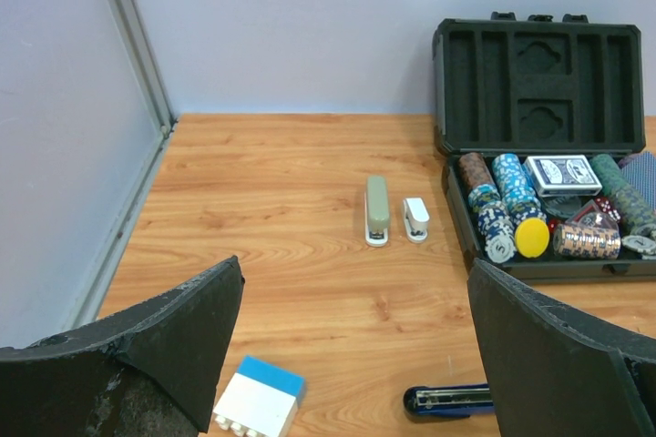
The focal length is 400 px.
What's the camera's distance to the white-and-blue block at (256, 409)? (Unit: millimeters)
Answer:
347 mm
Compared with the jaws, is the white-and-blue block at (256, 409) on the left or the right?
Answer:
left
